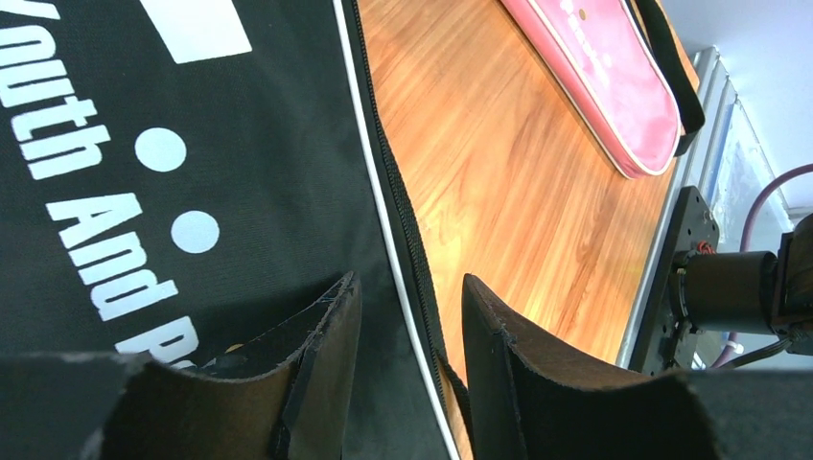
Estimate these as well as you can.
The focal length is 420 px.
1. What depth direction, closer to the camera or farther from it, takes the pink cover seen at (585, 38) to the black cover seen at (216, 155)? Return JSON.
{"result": "closer"}
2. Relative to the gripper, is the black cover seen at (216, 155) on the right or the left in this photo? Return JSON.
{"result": "left"}
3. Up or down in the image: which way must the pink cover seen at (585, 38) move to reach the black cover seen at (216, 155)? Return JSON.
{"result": "down"}
